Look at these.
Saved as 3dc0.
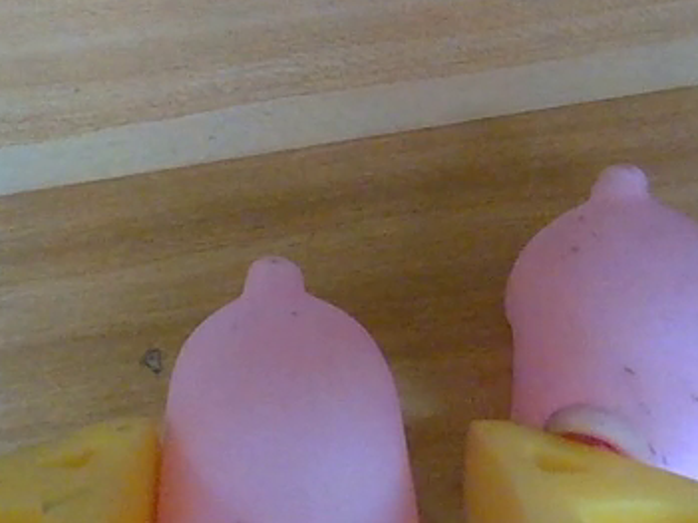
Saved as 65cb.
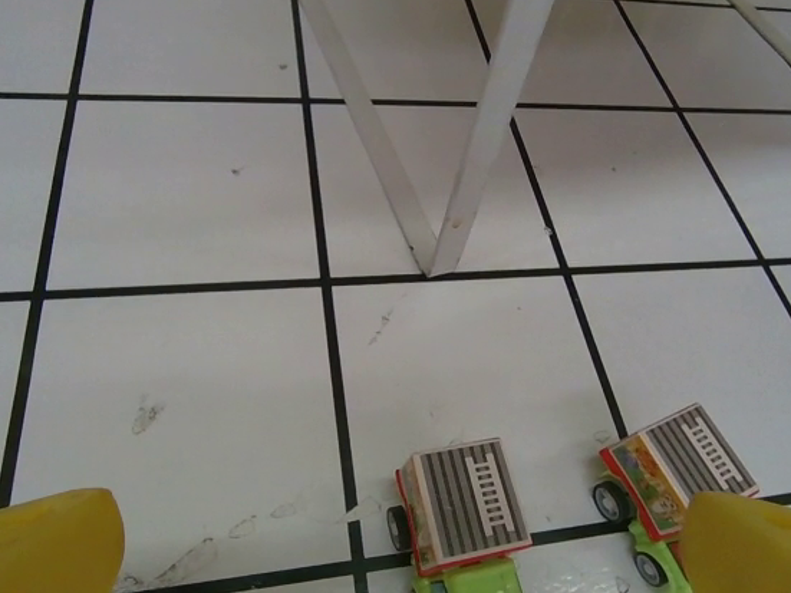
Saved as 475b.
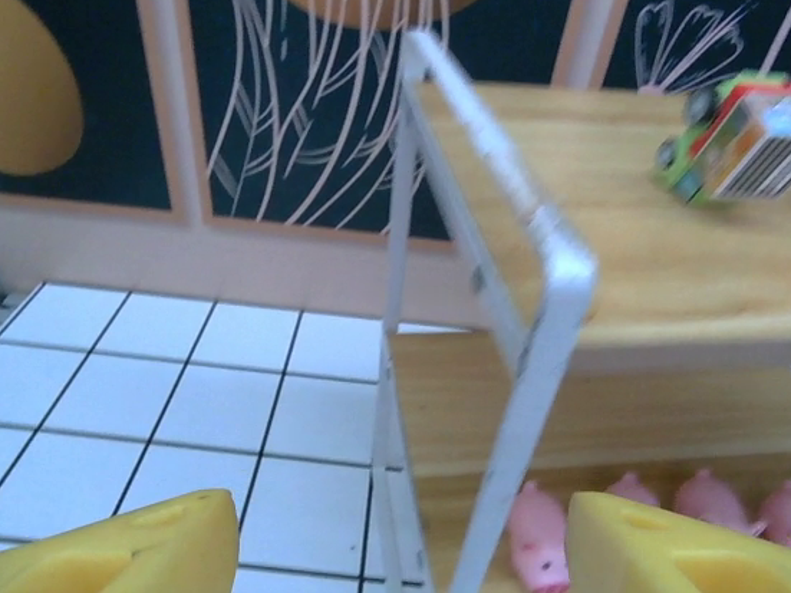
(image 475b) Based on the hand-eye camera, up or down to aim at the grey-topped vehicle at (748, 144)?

Up

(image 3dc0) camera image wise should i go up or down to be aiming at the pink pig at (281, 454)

Up

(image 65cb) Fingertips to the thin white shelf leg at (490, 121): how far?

111 millimetres

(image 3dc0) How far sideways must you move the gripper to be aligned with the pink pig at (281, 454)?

3 millimetres to the left

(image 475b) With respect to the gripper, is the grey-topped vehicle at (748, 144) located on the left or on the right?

Right

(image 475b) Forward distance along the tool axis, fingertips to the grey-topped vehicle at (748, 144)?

114 millimetres

